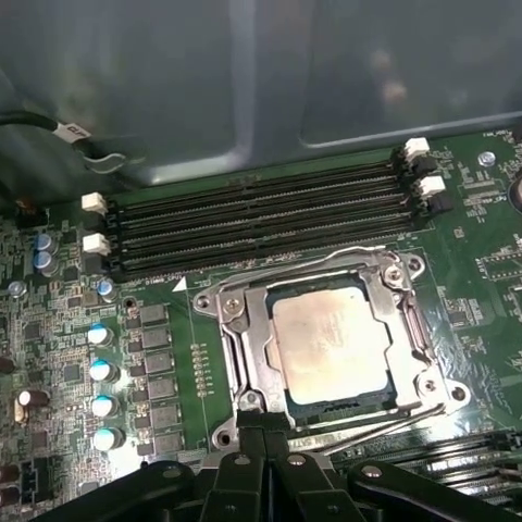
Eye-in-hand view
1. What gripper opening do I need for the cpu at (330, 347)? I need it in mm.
45
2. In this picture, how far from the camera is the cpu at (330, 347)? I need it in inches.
6.8
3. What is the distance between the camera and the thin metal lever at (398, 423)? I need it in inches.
6.6
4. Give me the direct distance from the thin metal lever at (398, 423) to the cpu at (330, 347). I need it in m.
0.039
